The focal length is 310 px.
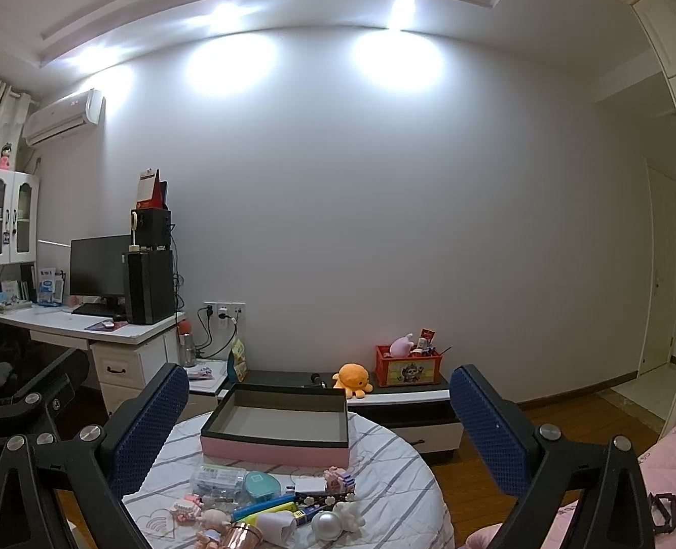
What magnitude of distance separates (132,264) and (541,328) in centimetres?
245.7

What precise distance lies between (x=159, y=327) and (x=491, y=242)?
1.88 m

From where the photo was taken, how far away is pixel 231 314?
165.6 cm

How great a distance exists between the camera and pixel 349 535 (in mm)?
323

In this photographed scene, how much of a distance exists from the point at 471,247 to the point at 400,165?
2.050 feet

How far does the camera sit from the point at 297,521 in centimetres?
33.9

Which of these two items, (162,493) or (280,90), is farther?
(280,90)

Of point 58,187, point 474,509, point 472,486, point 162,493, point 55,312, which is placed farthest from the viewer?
point 58,187

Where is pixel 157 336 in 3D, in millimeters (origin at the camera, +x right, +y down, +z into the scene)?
(-867, 298, 1314)

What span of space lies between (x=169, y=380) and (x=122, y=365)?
4.644ft

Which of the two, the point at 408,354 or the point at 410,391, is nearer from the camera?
the point at 410,391

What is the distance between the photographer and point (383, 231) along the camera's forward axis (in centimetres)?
167.5

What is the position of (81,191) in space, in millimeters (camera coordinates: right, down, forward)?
(-1758, -590, 1571)

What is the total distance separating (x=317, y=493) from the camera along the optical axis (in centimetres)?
39.8

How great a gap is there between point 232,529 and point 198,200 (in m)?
1.66

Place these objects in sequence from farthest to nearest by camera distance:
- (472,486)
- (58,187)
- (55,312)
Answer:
(58,187), (55,312), (472,486)

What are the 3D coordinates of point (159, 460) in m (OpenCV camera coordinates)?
(-0.326, 0.348, 0.436)

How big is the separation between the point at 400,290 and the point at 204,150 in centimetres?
137.6

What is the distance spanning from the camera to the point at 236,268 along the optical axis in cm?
165.0

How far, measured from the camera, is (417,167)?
1.66 meters

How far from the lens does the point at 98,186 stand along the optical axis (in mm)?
1576

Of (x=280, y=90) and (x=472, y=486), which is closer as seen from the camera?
(x=472, y=486)

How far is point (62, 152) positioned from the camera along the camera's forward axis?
1538mm
